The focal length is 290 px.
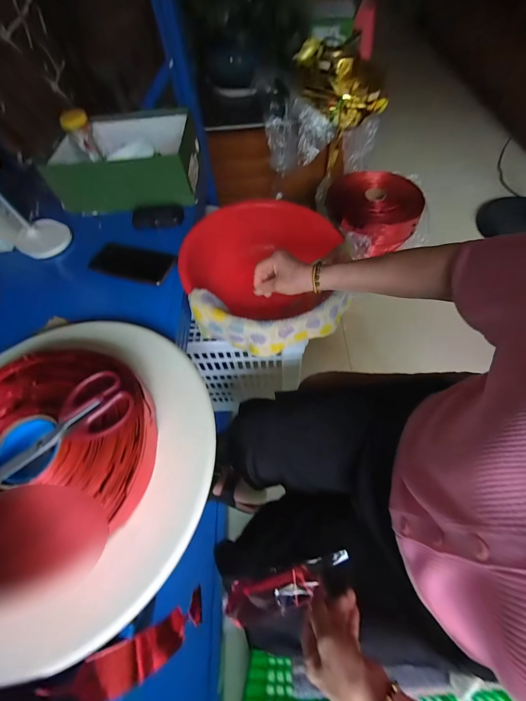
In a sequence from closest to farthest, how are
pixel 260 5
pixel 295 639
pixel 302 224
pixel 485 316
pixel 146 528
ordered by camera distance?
pixel 485 316, pixel 146 528, pixel 295 639, pixel 302 224, pixel 260 5

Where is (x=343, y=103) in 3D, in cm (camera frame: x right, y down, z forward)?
(30.7, -93.7, 108.3)

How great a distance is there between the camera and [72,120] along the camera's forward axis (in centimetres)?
65.0

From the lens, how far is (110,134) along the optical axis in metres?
0.691

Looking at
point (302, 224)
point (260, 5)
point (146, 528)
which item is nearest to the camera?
point (146, 528)

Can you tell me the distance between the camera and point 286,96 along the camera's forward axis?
112.2 centimetres

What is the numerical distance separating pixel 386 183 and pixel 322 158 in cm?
47.2

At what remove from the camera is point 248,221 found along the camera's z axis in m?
0.635

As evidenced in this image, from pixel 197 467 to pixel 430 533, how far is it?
26.2cm

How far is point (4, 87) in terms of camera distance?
88.9cm

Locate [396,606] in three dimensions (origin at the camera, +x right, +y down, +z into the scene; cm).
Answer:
(16.1, 31.0, 34.4)

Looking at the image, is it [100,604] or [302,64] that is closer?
[100,604]

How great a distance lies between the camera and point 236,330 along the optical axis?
0.495 m

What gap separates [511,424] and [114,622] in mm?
398

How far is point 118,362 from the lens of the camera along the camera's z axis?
383mm

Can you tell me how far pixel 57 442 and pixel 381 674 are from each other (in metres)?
0.422

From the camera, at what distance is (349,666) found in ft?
0.935

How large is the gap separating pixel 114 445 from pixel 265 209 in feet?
1.792

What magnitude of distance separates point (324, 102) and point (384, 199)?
1.420ft

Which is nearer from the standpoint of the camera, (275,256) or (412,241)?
(275,256)

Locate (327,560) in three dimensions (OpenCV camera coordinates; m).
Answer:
(0.085, 0.276, 0.375)

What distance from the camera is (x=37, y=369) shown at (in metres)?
0.386

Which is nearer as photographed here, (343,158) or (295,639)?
(295,639)
